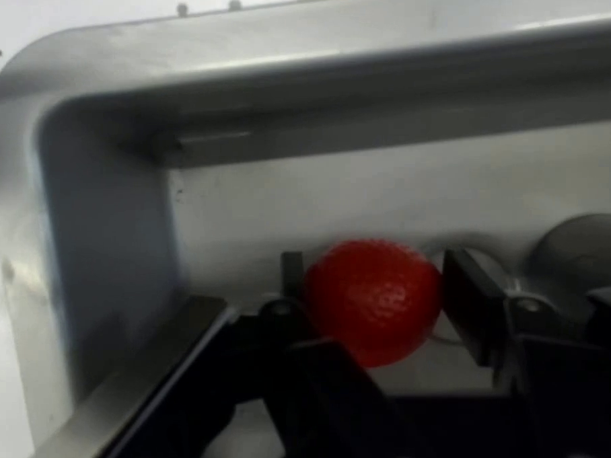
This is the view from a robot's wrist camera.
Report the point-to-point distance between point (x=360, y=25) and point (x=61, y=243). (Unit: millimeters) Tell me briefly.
About 91 mm apart.

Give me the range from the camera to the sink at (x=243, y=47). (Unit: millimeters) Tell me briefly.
Close to 112 mm.

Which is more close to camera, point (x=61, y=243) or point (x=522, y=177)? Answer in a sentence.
Point (x=61, y=243) is closer to the camera.

